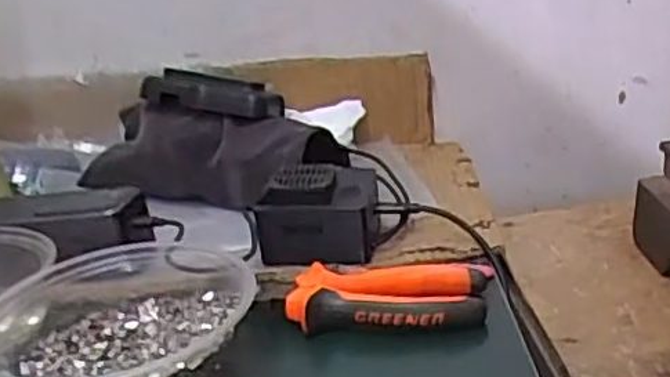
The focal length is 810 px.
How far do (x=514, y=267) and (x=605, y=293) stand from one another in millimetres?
72

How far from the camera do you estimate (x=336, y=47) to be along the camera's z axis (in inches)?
29.94

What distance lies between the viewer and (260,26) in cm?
76.9

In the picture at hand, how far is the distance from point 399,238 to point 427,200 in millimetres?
70

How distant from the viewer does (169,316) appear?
1.645 feet

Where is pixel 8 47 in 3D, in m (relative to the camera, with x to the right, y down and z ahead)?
(-0.264, -0.115, 0.781)

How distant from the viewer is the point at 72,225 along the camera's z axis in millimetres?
569

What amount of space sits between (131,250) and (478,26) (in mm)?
394

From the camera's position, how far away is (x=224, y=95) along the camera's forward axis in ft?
2.229

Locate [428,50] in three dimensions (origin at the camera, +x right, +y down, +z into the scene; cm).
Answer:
(8.8, -12.5, 75.1)

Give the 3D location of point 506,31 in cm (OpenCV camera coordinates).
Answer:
(16.0, -14.5, 75.1)

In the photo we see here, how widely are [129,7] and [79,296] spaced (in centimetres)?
29.8

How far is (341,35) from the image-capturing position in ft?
2.449

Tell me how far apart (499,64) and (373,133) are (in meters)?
0.135

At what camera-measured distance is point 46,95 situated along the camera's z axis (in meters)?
0.757

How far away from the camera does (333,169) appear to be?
0.592m

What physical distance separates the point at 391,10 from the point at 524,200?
0.753ft

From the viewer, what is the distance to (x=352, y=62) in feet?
2.485
